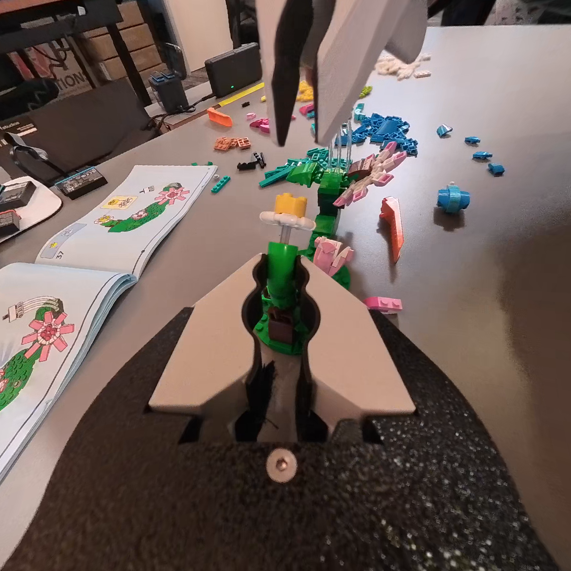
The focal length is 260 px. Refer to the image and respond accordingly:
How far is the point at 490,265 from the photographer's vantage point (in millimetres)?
199

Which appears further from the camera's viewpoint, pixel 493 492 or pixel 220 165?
pixel 220 165

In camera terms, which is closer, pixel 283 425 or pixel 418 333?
pixel 283 425

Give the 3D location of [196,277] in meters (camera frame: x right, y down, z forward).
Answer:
(-0.078, -0.007, 0.226)

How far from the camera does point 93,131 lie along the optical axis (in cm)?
45.4

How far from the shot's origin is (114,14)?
1199mm

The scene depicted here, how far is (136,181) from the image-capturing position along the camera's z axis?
343 mm

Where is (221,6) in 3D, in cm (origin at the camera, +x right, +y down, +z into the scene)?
(-84.4, -367.5, 339.4)

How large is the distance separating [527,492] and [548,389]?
0.055m

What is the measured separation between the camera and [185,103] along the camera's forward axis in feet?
1.630

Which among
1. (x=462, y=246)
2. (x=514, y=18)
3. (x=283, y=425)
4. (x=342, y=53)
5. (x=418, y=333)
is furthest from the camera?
(x=514, y=18)

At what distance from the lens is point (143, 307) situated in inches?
8.31

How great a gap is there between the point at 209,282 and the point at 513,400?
212 mm

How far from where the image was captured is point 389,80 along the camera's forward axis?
470 millimetres

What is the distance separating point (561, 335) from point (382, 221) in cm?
14.3

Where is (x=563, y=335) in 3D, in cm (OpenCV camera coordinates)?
(16.7, 3.0, 16.2)

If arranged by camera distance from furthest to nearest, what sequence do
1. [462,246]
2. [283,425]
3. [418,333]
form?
[462,246]
[418,333]
[283,425]

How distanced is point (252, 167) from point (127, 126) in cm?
33.1

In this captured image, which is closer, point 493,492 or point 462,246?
point 493,492

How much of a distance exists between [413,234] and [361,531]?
22.6cm

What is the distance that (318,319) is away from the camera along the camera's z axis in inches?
3.57

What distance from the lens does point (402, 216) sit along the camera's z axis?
0.244 metres

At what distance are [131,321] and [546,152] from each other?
43.7 centimetres
